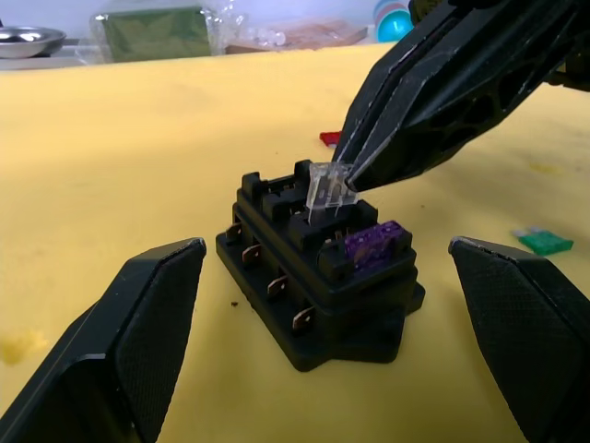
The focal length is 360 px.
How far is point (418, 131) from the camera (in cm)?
9.1
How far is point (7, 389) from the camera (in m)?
0.098
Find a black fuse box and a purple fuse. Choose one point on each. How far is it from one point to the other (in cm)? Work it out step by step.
Black fuse box: at (326, 309), depth ≈ 10.0 cm
Purple fuse: at (370, 246), depth ≈ 9.9 cm
Offset in the image plane ≈ 2.1 cm
Depth offset = 10.0 - 9.9 = 0.1 cm
Distance = sqrt(offset in the image plane^2 + depth offset^2) = sqrt(2.1^2 + 0.1^2) = 2.1 cm
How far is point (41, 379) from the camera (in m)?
0.054
